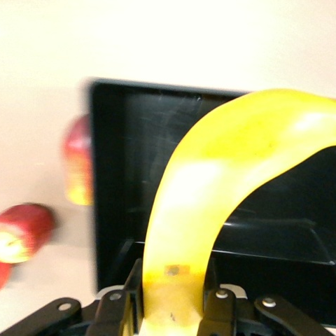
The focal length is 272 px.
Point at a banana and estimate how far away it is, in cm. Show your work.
Location: (212, 189)
Edges: (143, 260), (335, 99)
Span in the image = sqrt((335 - 143)**2 + (260 - 99)**2) = 251 px
Actual span ~ 10.8 cm
Depth = focal length * actual span / span in the image = 272 * 10.8 / 251 = 11.7 cm
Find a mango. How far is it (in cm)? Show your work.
Location: (78, 168)
Edges: (75, 120), (78, 204)
Span in the image = sqrt((78 - 75)**2 + (204 - 120)**2) = 84 px
Actual span ~ 10.3 cm
Depth = focal length * actual span / span in the image = 272 * 10.3 / 84 = 33.4 cm
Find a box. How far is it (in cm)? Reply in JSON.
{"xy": [303, 245], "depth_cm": 37.8}
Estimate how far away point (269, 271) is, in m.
0.361
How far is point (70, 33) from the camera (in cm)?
30.5
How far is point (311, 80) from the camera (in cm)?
30.4
